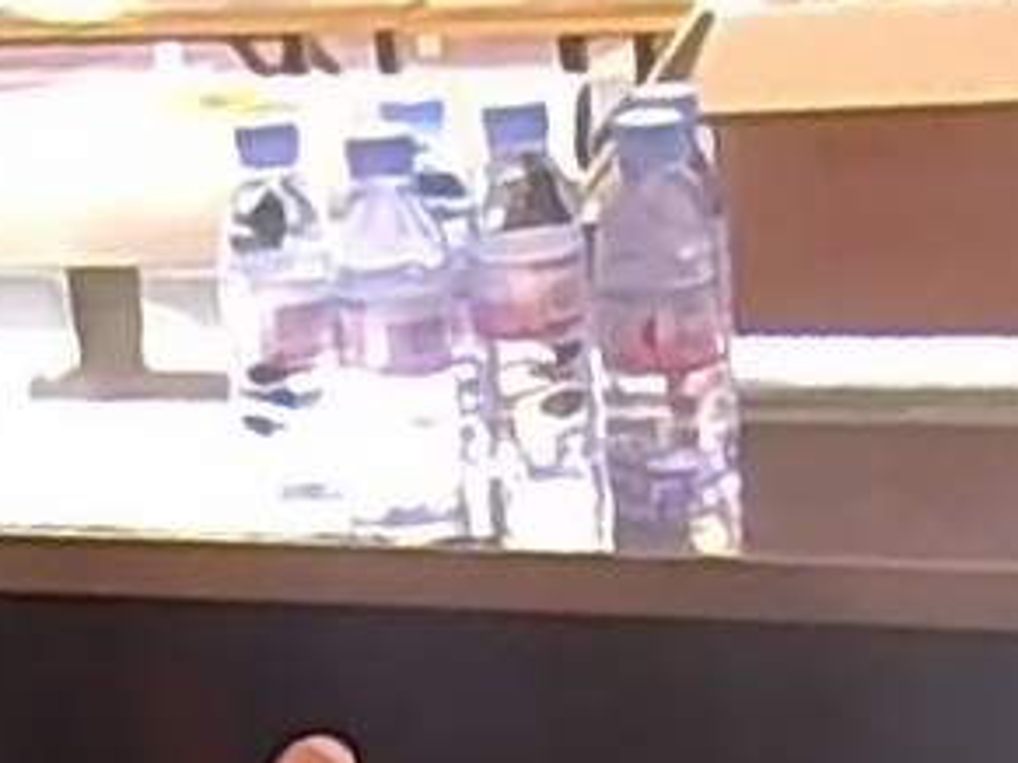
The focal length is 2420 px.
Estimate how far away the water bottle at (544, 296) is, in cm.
114.4
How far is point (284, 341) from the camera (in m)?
1.12
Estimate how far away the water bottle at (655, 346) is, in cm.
110.5
